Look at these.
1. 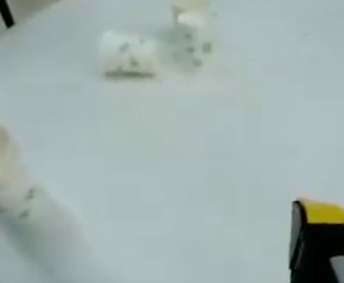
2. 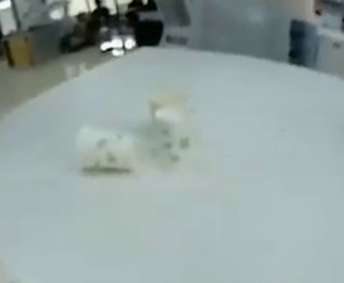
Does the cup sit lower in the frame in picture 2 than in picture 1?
yes
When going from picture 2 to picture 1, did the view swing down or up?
down
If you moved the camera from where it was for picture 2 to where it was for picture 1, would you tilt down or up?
down
